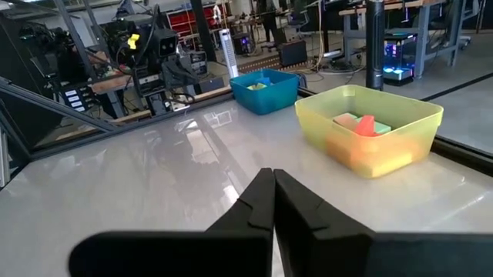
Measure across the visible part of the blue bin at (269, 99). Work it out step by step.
Physical size: about 16.5 cm
Opposite edges: (236, 99), (298, 82)
Size in the image = sqrt((298 - 236)^2 + (99 - 82)^2) = 64 px
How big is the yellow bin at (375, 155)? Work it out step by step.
Physical size: about 19.3 cm
Opposite edges: (297, 116), (430, 148)
Size in the image = sqrt((430 - 297)^2 + (148 - 116)^2) = 137 px
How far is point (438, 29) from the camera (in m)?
2.851
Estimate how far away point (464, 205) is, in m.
0.247
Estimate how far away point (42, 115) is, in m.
0.726
